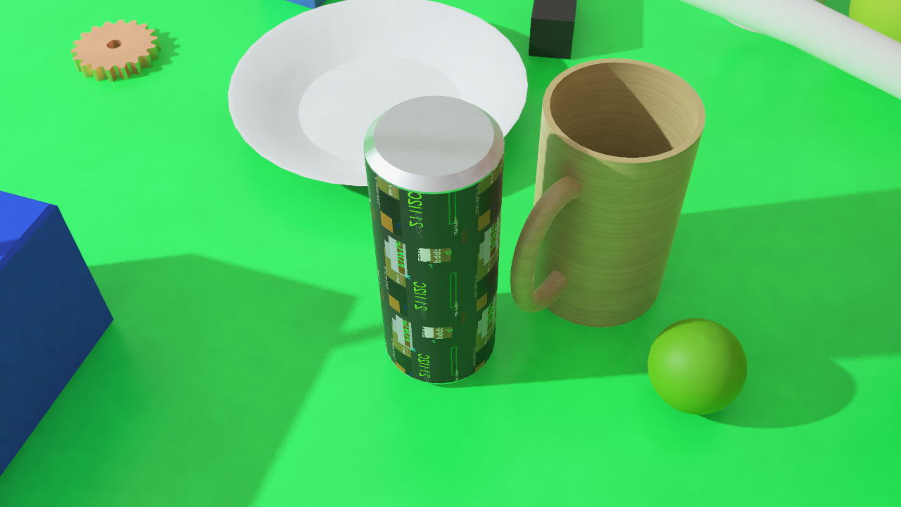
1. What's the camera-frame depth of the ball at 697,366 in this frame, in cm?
Approximately 37.5 centimeters.
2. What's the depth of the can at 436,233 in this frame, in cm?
Approximately 33.2 centimeters.
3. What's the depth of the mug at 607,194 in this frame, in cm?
Approximately 36.8 centimeters.
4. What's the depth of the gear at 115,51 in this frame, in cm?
Approximately 57.2 centimeters.
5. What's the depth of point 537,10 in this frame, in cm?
Approximately 56.1 centimeters.
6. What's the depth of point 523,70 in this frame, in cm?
Approximately 53.2 centimeters.
